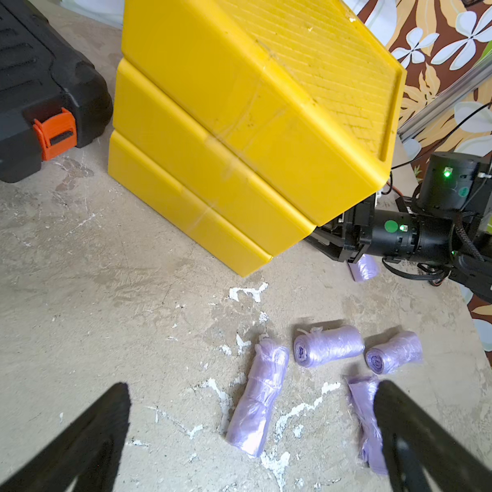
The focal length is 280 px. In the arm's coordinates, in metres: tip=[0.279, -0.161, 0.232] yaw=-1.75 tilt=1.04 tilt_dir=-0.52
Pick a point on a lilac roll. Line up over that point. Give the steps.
Lilac roll: pixel (247, 433)
Spot straight below the gripper: (145, 397)
Error right in the image ≈ 0.096 m
Error up in the image ≈ -0.030 m
Image right, in the arm's axes = (cos(yaw), sin(yaw)) = (cos(-1.75), sin(-1.75)) = (-0.178, -0.984)
Image up, in the arm's axes = (-sin(yaw), cos(yaw)) = (0.984, -0.178)
Move = error right × image right + error up × image up = 0.096 × (-0.178, -0.984) + (-0.030) × (0.984, -0.178) = (-0.047, -0.089) m
New position = tip + move = (0.279, -0.161) + (-0.047, -0.089) = (0.232, -0.250) m
Distance to move = √((-0.047)² + (-0.089)²) = 0.101 m
Lined up before the move (within 0.02 m)? 0.101 ≥ 0.02, so no
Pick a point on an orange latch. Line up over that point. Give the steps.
Orange latch: pixel (55, 132)
Spot straight below the gripper: (145, 397)
Error right in the image ≈ -0.127 m
Error up in the image ≈ 0.210 m
Image right, in the arm's axes = (cos(yaw), sin(yaw)) = (cos(-1.75), sin(-1.75)) = (-0.178, -0.984)
Image up, in the arm's axes = (-sin(yaw), cos(yaw)) = (0.984, -0.178)
Move = error right × image right + error up × image up = -0.127 × (-0.178, -0.984) + 0.210 × (0.984, -0.178) = (0.229, 0.088) m
New position = tip + move = (0.279, -0.161) + (0.229, 0.088) = (0.508, -0.073) m
Distance to move = √(0.229² + 0.088²) = 0.245 m
Lined up before the move (within 0.02 m)? 0.245 ≥ 0.02, so no
